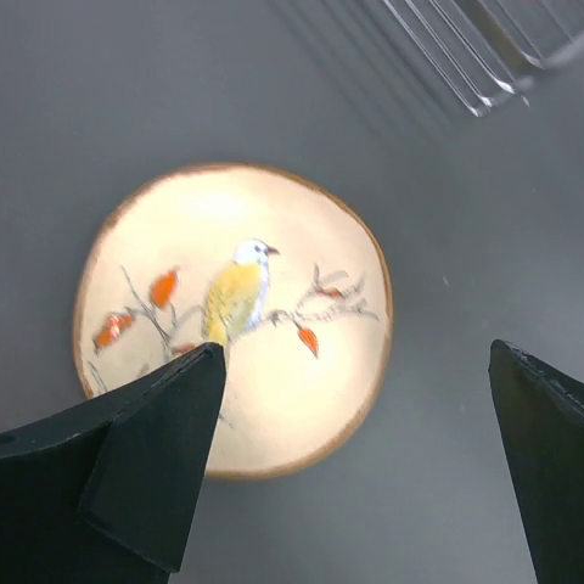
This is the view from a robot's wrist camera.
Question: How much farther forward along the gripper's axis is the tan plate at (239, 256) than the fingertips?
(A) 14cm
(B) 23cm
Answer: (A) 14cm

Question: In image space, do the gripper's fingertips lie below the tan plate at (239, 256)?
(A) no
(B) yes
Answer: (B) yes

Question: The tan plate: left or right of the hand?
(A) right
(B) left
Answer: (B) left

